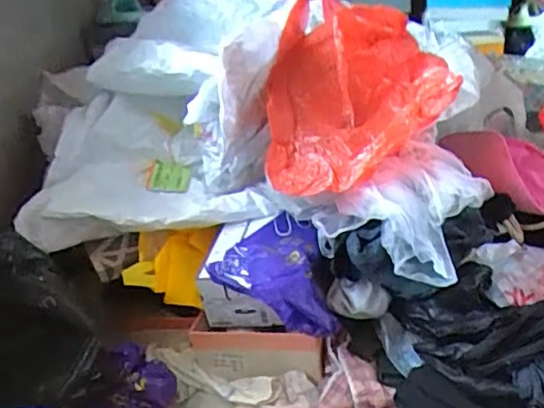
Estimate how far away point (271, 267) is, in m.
1.030
